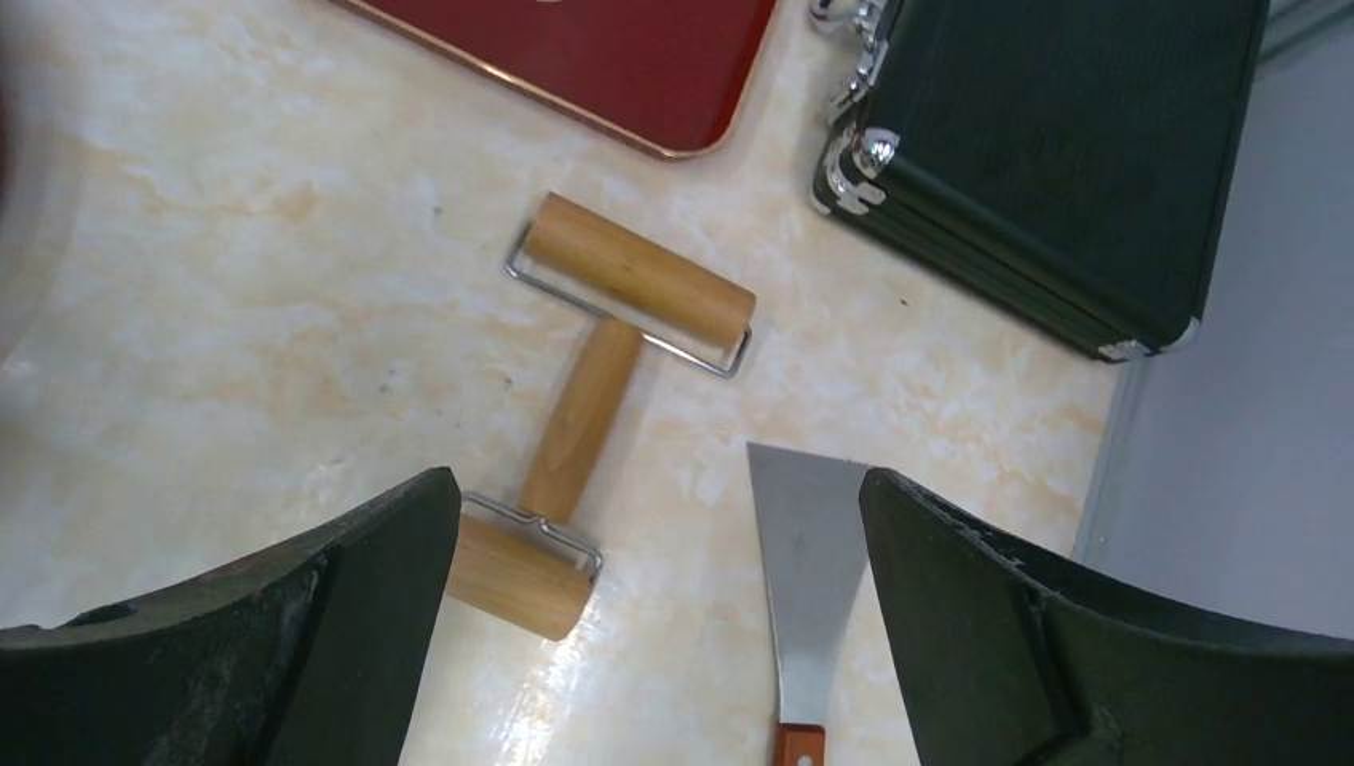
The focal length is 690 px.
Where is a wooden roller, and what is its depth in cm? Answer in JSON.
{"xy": [585, 246], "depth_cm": 30.0}
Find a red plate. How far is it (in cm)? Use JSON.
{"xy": [636, 63], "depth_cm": 34.7}
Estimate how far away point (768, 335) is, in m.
0.35
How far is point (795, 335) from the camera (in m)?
0.35
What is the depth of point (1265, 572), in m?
0.35
